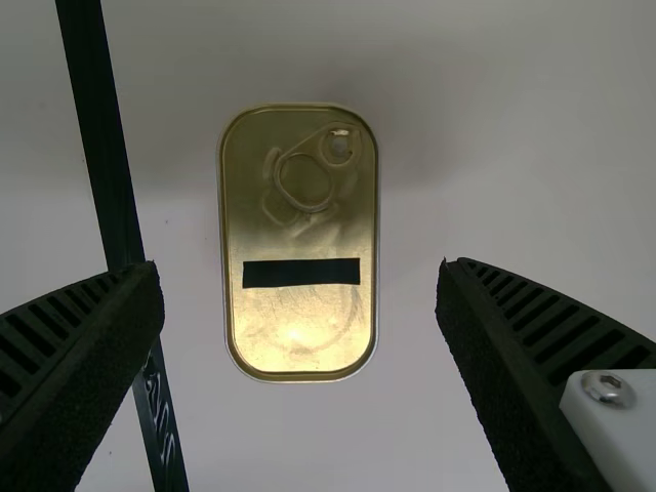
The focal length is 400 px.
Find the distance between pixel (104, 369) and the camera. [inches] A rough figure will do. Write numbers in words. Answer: three inches
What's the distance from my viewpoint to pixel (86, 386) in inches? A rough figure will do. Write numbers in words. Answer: three inches
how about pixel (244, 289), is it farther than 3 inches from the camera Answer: yes
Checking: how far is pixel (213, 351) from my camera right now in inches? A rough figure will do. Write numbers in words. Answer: eight inches
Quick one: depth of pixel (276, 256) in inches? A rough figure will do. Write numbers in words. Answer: six inches
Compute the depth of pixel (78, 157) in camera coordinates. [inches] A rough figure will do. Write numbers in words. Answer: seven inches
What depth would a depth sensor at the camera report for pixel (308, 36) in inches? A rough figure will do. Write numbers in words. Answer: seven inches
